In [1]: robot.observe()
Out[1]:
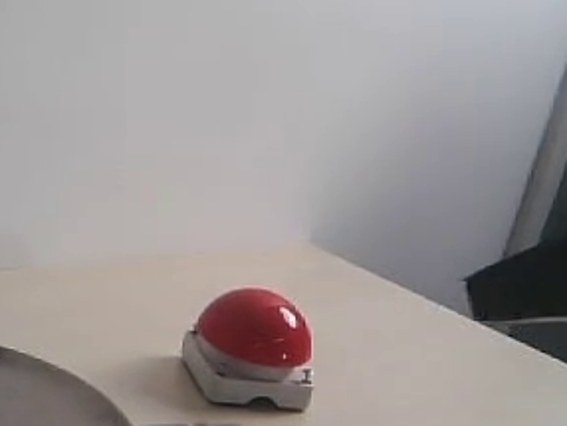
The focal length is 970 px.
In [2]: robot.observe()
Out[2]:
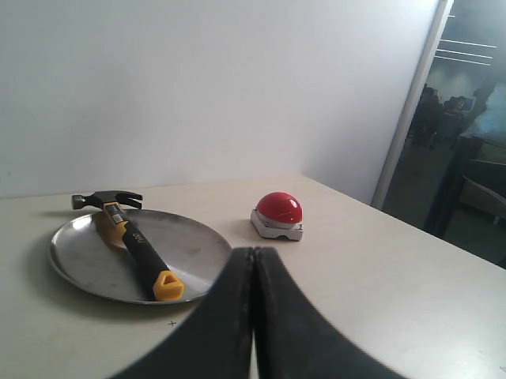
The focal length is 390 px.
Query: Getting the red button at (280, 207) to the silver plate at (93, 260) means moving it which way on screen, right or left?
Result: Left
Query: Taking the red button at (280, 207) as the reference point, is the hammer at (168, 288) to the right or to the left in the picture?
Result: Left
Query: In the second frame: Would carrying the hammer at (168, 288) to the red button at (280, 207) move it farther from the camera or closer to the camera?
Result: Farther
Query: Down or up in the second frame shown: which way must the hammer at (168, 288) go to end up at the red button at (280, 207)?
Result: Up
